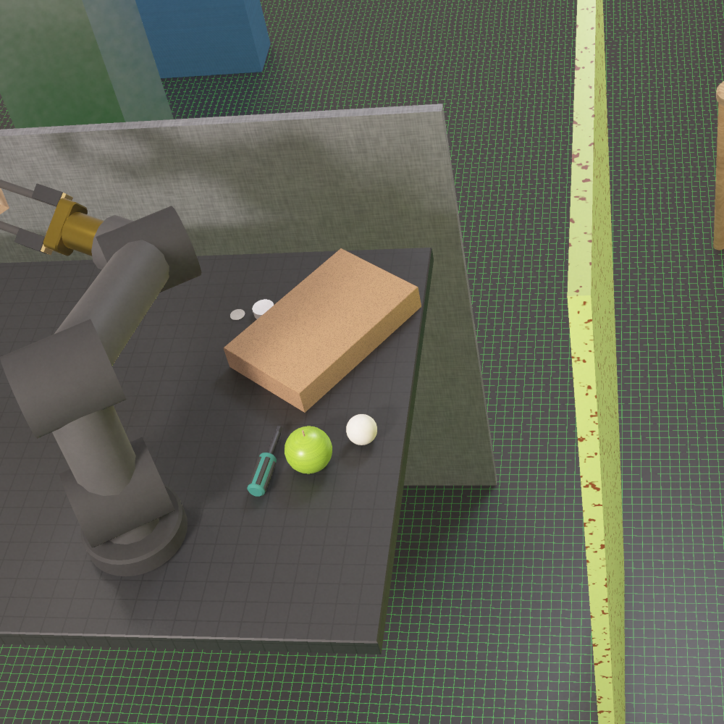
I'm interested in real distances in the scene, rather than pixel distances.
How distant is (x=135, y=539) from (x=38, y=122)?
2.092 m

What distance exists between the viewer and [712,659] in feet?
8.263

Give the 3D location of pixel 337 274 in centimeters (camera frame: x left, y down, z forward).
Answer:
(3.7, -13.4, 203.9)

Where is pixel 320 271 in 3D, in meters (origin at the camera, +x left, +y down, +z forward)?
(0.064, -0.139, 2.050)

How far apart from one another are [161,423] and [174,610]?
0.329 metres

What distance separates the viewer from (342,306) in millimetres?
1988

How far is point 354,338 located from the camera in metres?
1.938

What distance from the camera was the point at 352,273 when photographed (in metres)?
2.035

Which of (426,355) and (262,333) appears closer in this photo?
(262,333)

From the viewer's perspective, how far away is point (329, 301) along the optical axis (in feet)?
6.562

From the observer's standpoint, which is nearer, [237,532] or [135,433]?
[237,532]

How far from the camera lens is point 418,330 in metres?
1.988

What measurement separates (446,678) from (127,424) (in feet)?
3.155

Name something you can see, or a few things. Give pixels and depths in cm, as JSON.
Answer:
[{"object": "screwdriver", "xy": [264, 468], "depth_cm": 181.9}, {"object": "cap", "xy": [261, 308], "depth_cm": 205.8}]

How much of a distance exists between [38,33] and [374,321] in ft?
5.899

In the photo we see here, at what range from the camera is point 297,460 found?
70.70 inches

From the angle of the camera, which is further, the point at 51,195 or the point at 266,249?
the point at 266,249

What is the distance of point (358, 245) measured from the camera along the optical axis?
2417mm
